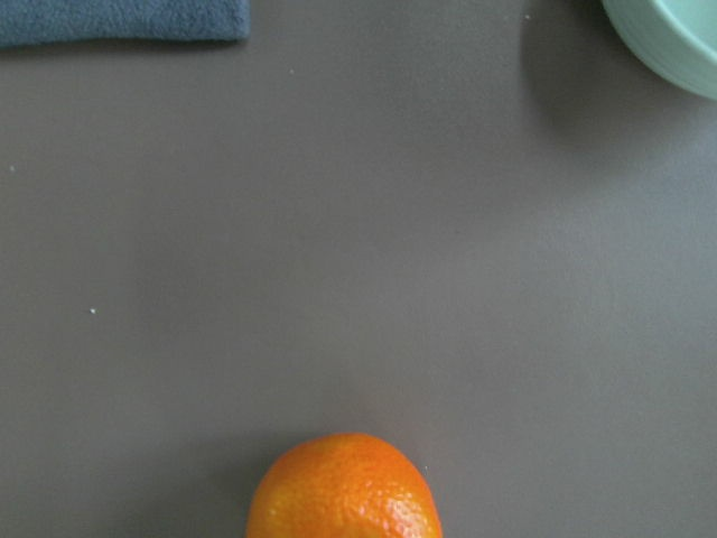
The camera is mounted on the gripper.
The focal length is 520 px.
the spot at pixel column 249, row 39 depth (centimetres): 22.0
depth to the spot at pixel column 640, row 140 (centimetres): 22.1
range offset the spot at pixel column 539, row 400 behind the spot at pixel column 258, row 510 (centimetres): 4.8
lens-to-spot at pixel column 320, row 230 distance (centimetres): 21.9
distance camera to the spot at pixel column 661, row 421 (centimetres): 22.0
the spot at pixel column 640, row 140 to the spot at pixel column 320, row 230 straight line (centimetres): 14.2
